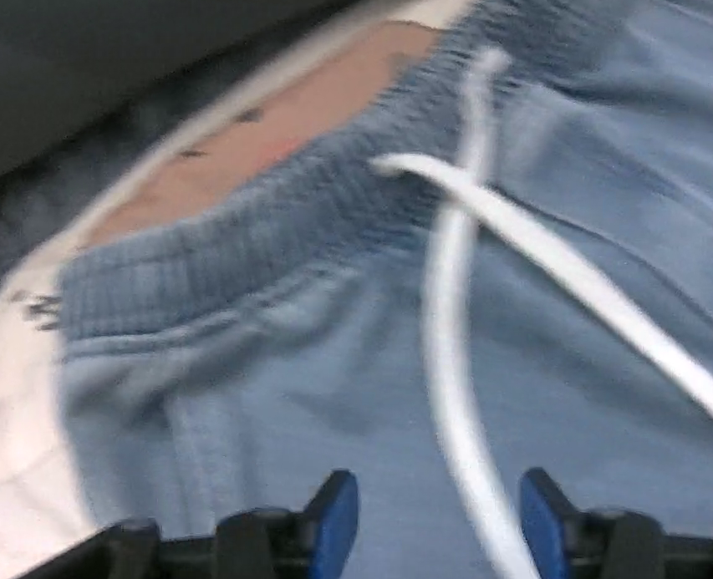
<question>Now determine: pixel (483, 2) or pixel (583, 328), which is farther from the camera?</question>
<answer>pixel (483, 2)</answer>
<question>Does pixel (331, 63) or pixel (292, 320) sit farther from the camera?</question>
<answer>pixel (331, 63)</answer>
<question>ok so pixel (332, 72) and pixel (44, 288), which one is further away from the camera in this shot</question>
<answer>pixel (332, 72)</answer>
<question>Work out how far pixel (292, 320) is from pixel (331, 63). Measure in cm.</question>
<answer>14.0 centimetres</answer>
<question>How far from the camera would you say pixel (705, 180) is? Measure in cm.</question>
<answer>21.3 centimetres</answer>
